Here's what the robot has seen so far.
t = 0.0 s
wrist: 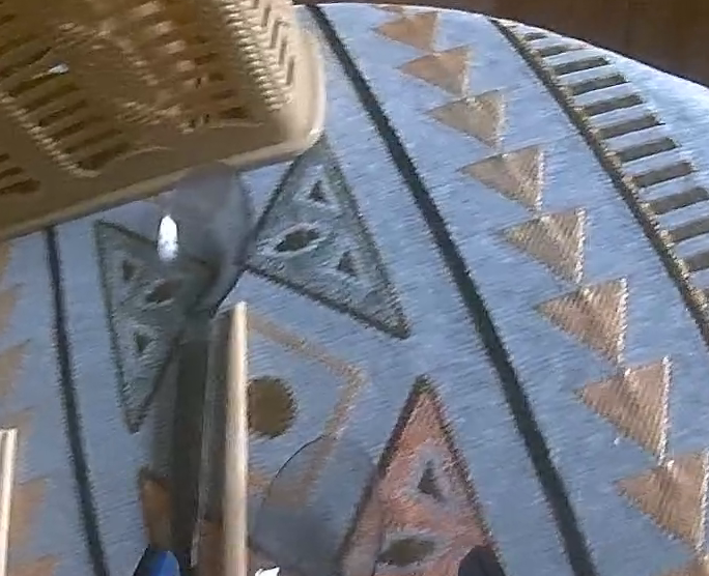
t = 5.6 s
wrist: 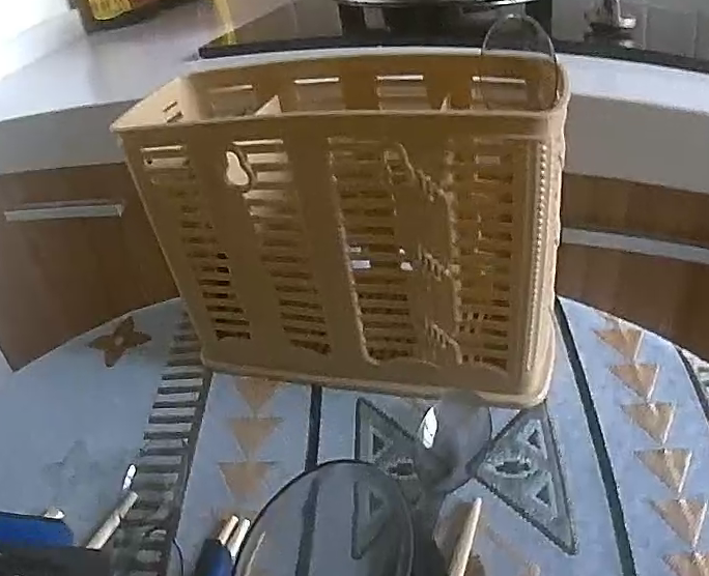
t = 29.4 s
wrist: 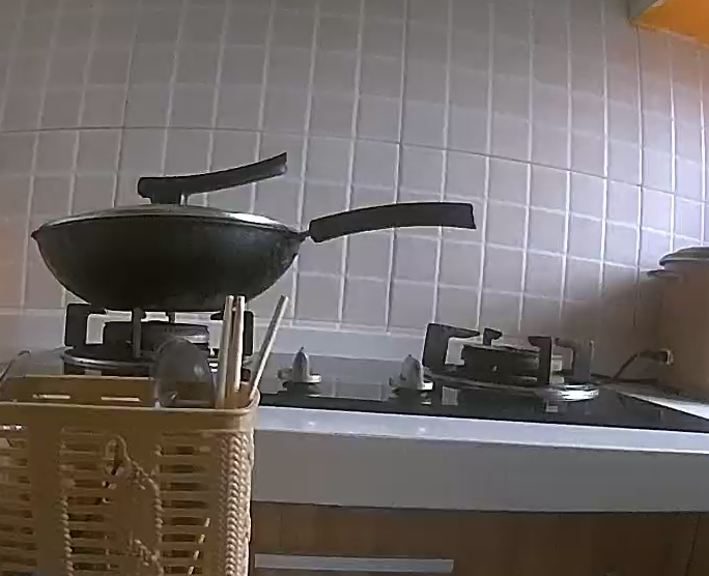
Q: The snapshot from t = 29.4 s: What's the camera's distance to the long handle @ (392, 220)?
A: The long handle @ (392, 220) appears at a camera distance of 64.8 cm.
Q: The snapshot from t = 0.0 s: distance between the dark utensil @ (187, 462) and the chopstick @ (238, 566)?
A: A string stretched from the dark utensil @ (187, 462) to the chopstick @ (238, 566) would measure 3.5 cm.
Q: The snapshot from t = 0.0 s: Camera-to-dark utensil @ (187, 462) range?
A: Relative to the camera, the dark utensil @ (187, 462) sits at a depth of 17.6 cm.
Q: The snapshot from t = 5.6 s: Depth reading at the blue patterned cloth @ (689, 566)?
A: The camera sees the blue patterned cloth @ (689, 566) at a depth of 21.0 cm.
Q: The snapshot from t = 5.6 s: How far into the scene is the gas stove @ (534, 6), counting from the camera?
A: Looking through the camera, the gas stove @ (534, 6) is about 51.9 cm away.
